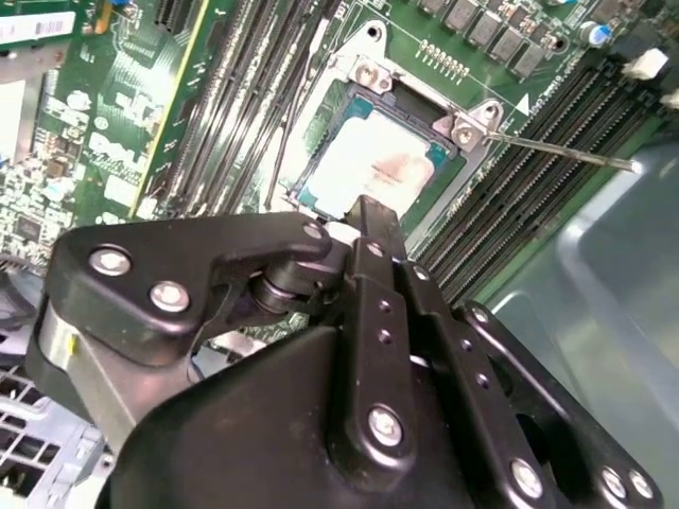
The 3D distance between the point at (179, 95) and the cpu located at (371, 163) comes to 8cm.
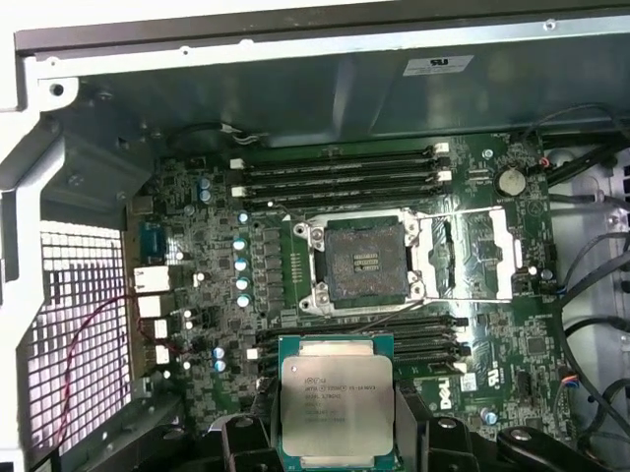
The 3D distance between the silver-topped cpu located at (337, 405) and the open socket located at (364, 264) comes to 15cm.
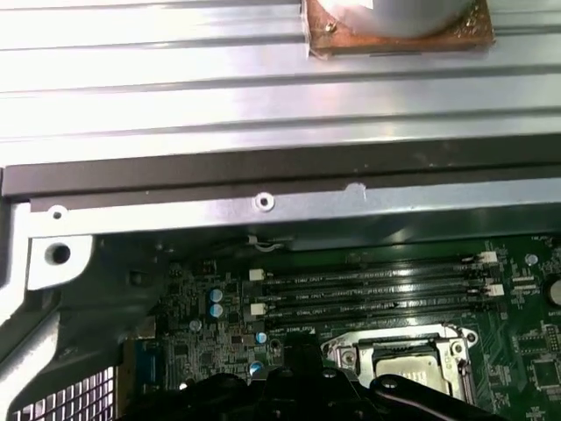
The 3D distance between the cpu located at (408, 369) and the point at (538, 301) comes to 10cm.
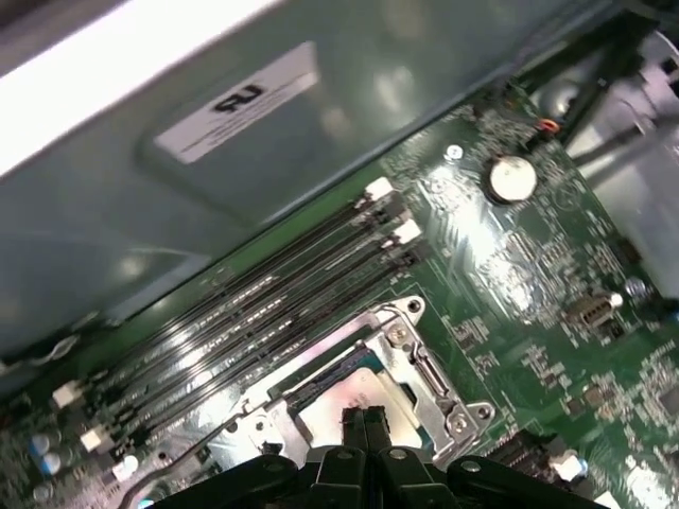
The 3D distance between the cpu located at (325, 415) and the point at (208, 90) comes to 14cm.
